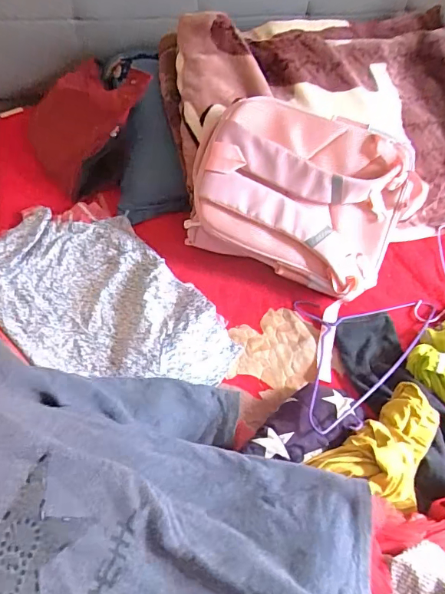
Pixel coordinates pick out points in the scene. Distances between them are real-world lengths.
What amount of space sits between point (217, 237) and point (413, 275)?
438 millimetres

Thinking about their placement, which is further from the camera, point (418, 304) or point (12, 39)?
point (12, 39)

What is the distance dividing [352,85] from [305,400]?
0.700 metres

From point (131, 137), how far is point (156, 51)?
0.889 ft

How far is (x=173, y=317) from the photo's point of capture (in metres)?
0.777

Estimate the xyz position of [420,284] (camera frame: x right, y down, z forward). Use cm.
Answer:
(42.3, -2.7, 92.5)

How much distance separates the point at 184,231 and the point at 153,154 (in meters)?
0.206

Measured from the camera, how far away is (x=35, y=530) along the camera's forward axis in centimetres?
35.0

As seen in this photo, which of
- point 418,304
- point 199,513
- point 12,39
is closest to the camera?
point 199,513

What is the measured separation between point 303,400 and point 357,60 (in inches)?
31.05

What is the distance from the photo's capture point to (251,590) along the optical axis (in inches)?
15.35

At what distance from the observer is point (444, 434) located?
70.2 cm

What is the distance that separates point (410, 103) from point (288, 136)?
37.8cm

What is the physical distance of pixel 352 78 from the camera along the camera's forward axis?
956 mm

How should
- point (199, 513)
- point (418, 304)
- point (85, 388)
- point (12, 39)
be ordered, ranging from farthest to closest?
point (12, 39), point (418, 304), point (85, 388), point (199, 513)

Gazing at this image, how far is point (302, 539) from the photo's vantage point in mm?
439

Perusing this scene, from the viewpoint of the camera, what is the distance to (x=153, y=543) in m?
0.403

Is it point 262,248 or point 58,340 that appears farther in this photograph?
point 262,248

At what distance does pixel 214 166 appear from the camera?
0.799 meters

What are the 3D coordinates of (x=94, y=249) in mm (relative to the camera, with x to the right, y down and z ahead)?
(-259, -97, 875)

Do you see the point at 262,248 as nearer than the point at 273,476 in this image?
No

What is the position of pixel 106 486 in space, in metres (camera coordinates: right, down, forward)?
(-0.107, 0.175, 0.398)

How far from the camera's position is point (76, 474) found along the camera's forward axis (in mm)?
381
